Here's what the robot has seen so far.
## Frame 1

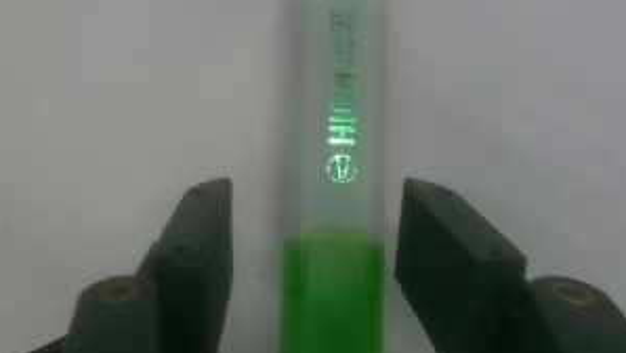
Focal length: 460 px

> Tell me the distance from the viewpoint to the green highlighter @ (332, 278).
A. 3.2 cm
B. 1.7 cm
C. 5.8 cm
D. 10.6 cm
D
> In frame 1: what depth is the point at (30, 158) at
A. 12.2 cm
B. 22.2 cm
A
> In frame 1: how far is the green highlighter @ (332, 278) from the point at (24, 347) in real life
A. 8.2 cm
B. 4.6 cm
A
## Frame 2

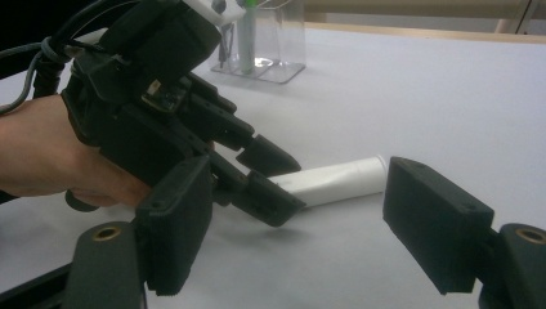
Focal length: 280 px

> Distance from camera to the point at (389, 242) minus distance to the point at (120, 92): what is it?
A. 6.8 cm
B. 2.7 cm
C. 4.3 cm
C
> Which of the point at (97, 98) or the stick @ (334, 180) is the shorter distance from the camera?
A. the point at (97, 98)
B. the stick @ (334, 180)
A
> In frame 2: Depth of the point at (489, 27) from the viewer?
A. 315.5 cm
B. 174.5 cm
B
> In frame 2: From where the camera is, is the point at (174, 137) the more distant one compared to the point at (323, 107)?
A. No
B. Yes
A
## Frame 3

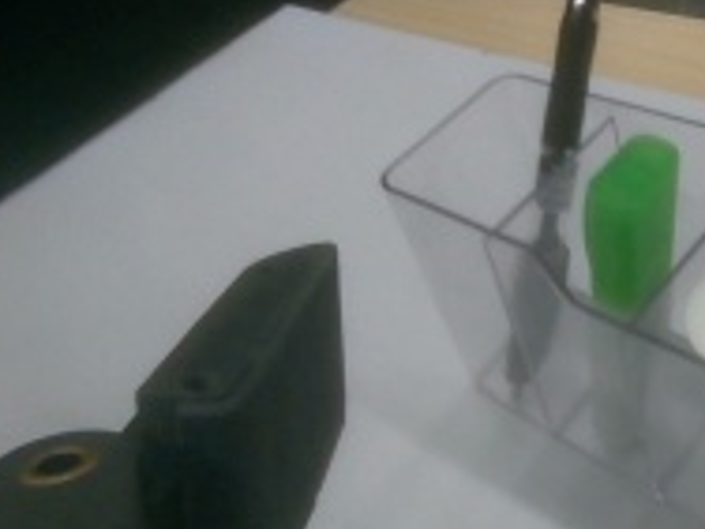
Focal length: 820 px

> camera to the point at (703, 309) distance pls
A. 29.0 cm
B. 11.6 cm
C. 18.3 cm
C
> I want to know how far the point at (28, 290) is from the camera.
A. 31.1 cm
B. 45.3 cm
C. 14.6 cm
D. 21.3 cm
B
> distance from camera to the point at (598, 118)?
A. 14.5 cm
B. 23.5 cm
B
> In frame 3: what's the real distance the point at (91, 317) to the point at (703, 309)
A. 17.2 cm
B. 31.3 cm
B
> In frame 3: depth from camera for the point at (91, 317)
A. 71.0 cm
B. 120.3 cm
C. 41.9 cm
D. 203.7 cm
C
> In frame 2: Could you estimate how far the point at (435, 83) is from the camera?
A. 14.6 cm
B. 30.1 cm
B
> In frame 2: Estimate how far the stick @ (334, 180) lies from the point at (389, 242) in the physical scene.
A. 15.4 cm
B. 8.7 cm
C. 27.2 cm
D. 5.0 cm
D
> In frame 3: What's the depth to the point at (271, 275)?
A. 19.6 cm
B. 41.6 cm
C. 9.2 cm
C
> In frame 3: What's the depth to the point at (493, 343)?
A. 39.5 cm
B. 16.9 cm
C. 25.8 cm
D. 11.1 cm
C
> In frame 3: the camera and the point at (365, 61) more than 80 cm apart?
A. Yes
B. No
B
